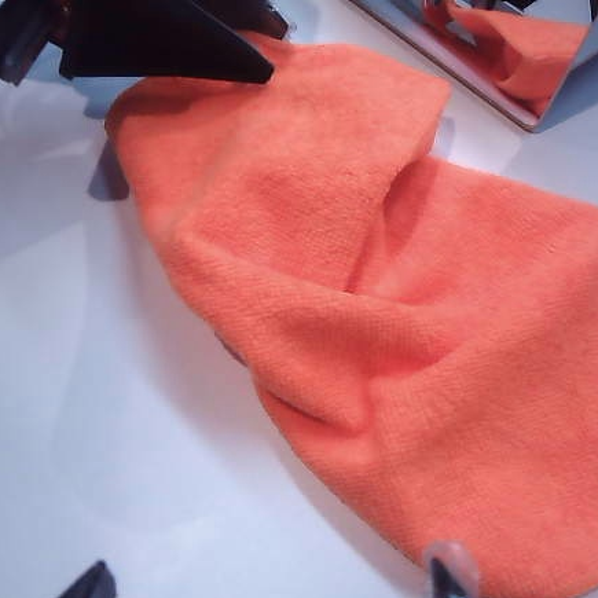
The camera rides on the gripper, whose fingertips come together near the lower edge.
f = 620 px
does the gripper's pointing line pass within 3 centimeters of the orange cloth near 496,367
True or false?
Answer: false
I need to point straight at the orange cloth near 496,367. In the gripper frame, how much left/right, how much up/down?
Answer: 6 centimeters right and 4 centimeters down
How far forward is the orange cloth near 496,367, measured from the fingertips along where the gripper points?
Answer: 11 centimeters
